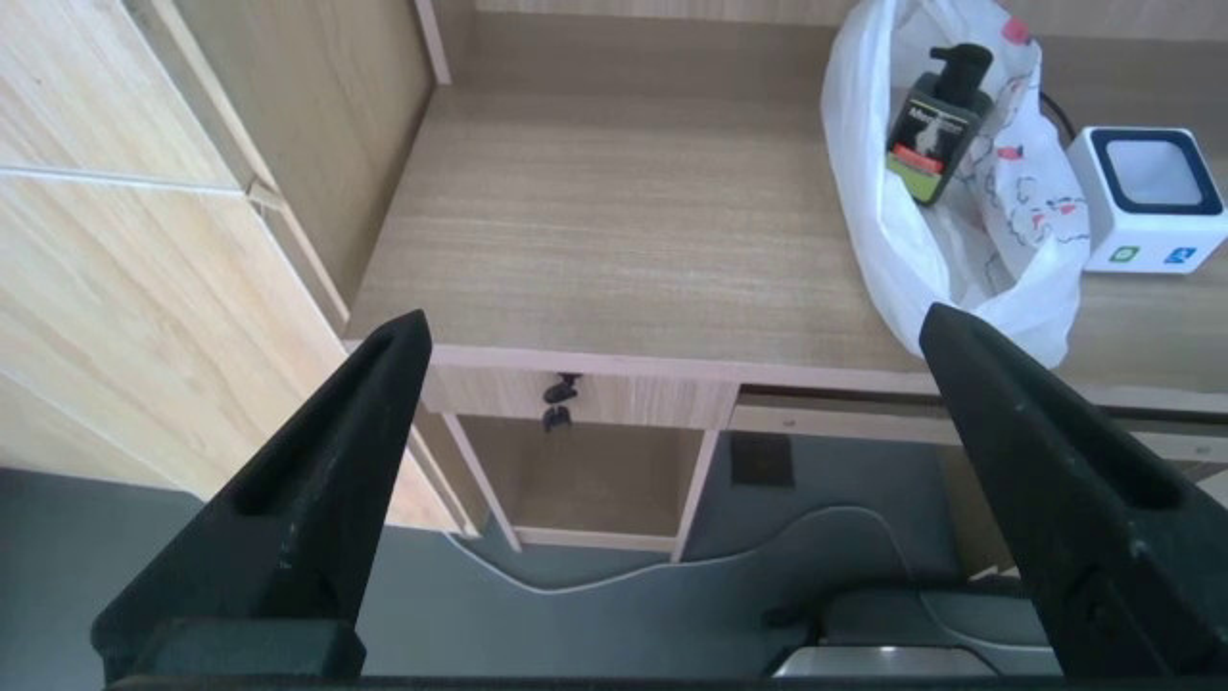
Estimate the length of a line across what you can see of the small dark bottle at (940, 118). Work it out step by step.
True span ≈ 5.9 cm
Opposite edges: (907, 101), (973, 136)
Span in pixels = √((973 - 907)² + (136 - 101)²) = 75 px
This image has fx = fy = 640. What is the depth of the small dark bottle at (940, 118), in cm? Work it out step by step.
Depth = focal length · true span / span in pixels = 640 · 5.9 / 75 = 50.3 cm
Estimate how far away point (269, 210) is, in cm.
45.1
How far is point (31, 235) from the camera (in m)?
0.50
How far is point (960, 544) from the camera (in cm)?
110.3
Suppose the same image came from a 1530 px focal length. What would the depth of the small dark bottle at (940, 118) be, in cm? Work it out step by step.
Depth = focal length · true span / span in pixels = 1530 · 5.9 / 75 = 120.4 cm
